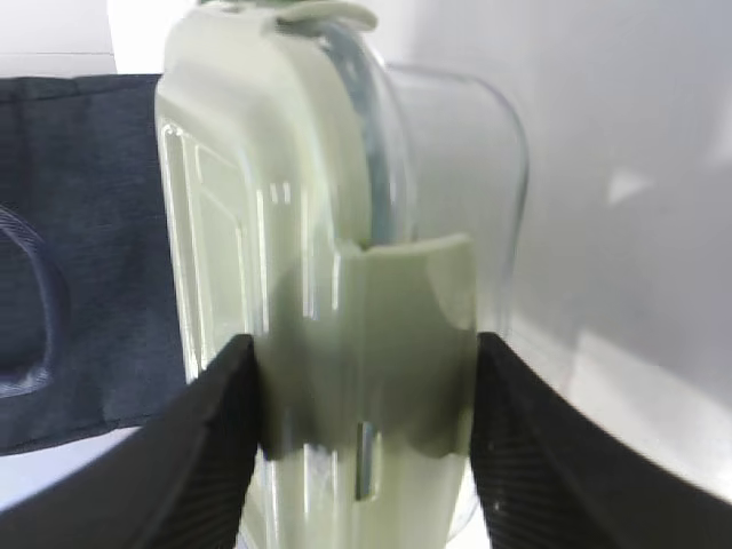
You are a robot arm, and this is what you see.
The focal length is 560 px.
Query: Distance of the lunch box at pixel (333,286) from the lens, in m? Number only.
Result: 0.087
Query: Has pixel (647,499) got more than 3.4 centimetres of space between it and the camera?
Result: Yes
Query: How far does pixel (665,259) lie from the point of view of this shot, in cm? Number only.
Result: 10.5
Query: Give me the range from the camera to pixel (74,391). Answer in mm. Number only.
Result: 346
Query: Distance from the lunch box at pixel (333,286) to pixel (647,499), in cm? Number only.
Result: 4.9
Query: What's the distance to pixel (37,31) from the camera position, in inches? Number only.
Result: 41.3
